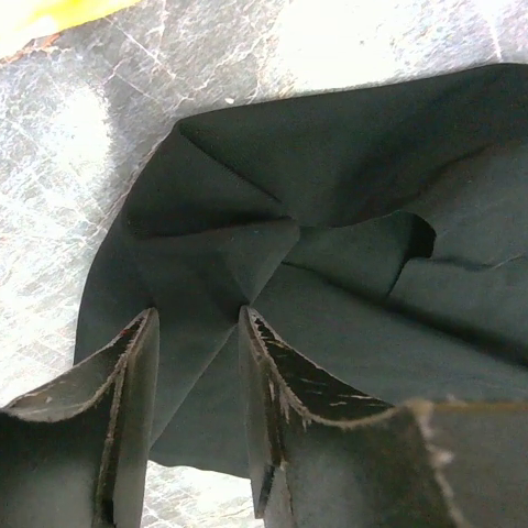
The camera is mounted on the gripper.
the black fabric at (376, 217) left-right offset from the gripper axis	Right 6 centimetres
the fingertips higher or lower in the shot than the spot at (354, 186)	Lower
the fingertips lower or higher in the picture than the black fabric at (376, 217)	Lower
